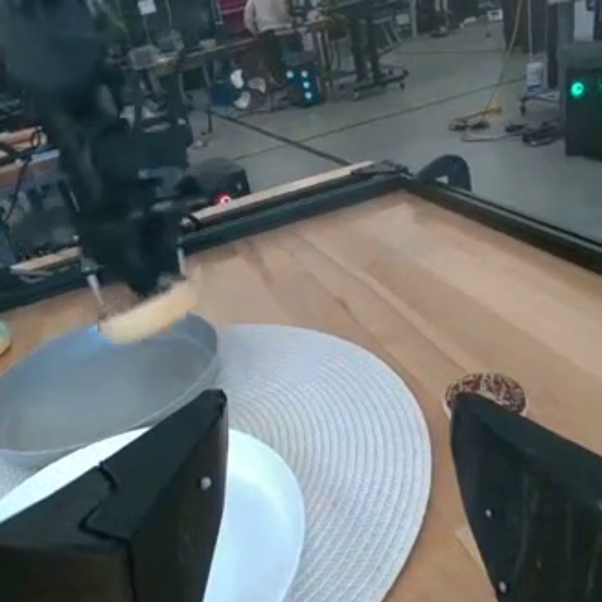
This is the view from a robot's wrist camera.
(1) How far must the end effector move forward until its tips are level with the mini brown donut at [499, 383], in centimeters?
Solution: 23.6 cm
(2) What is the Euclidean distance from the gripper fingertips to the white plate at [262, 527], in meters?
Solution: 0.218 m
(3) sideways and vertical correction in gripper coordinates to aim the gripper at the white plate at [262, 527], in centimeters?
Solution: left: 2.4 cm / down: 15.0 cm
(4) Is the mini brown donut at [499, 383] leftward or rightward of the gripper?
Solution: right
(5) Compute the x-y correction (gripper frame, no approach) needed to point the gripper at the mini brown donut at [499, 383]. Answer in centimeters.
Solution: right: 11.9 cm / down: 10.7 cm
